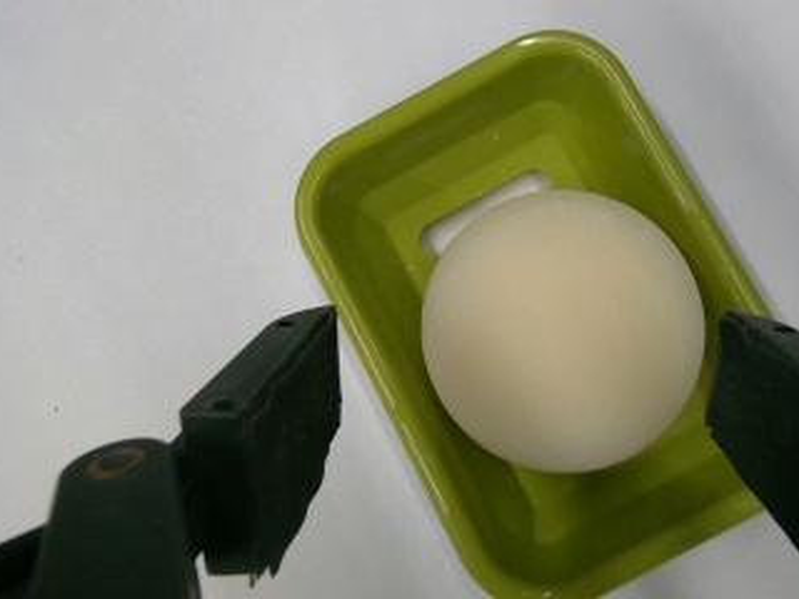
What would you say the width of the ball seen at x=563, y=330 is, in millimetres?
The ball seen at x=563, y=330: about 65 mm.
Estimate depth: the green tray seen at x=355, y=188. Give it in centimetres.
It's about 14.8 cm away.
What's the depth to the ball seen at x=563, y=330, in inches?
4.7 in from the camera.
